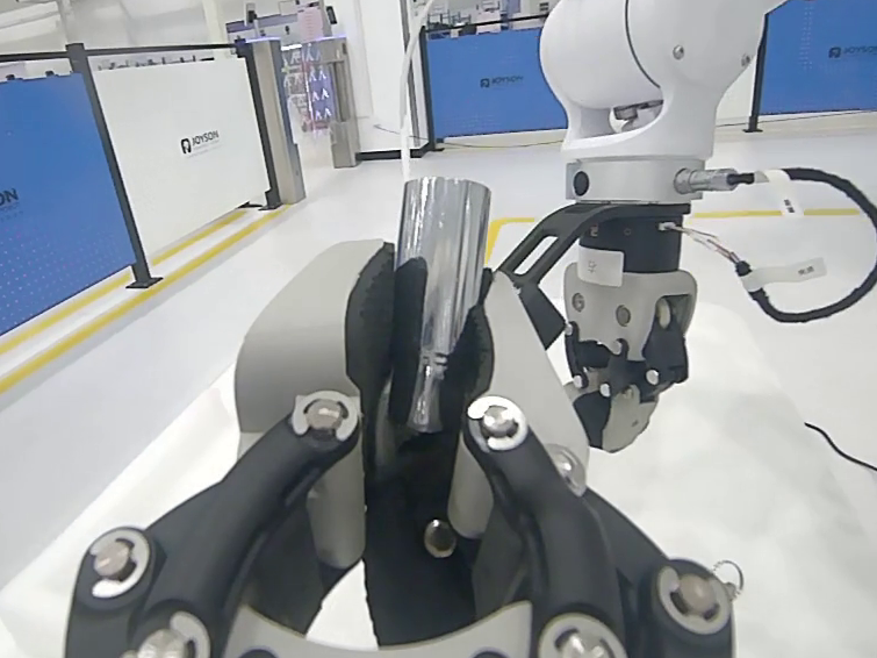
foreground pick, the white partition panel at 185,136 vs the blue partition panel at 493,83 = the white partition panel
